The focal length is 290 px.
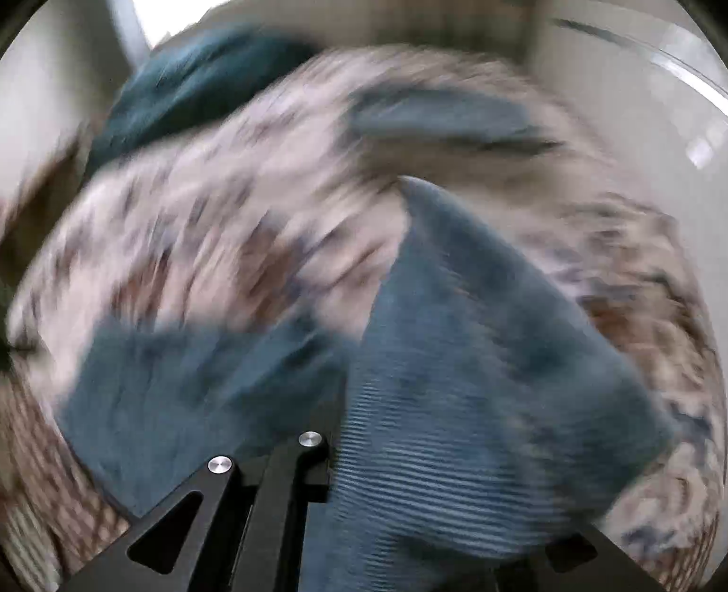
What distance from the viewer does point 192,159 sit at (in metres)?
0.194

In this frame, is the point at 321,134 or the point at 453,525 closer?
the point at 453,525

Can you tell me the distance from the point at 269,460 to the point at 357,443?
1.01 inches

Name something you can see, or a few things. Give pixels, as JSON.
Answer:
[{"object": "jeans", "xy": [482, 387]}]

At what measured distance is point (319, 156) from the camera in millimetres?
164

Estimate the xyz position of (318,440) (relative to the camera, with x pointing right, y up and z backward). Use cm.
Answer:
(-1.3, -4.0, -7.4)

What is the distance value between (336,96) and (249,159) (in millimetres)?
106

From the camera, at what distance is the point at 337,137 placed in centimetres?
17.3

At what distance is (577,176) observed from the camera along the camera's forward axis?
13.1 cm

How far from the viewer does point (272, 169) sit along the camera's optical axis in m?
0.164

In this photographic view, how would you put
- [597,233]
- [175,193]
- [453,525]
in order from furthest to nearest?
[175,193] → [597,233] → [453,525]

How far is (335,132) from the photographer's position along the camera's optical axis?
0.177 meters

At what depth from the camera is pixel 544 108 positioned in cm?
17.4

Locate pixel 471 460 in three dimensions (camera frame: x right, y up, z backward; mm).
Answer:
(27, -41, -60)

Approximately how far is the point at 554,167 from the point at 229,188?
203 millimetres

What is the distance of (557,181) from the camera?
0.131 m

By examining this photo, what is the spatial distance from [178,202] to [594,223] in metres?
0.255

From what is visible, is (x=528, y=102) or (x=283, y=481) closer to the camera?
(x=283, y=481)
